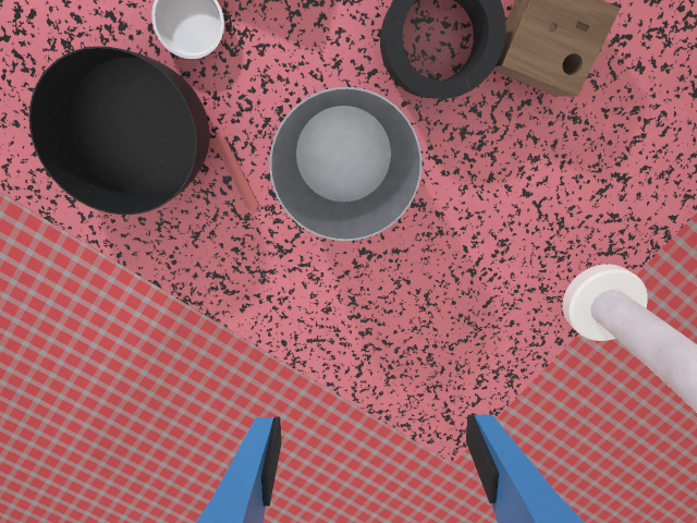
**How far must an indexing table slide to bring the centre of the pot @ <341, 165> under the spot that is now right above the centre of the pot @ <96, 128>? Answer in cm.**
Around 20.5 cm

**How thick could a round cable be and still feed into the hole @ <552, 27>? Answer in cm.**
Around 0.7 cm

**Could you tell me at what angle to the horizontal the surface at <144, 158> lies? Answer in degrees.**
Around 0 deg

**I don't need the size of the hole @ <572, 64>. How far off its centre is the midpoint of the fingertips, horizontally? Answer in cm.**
Around 24.4 cm

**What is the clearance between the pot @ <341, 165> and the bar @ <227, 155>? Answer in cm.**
Around 5.1 cm

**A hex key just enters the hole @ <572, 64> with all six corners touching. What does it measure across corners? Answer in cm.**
Around 1.8 cm

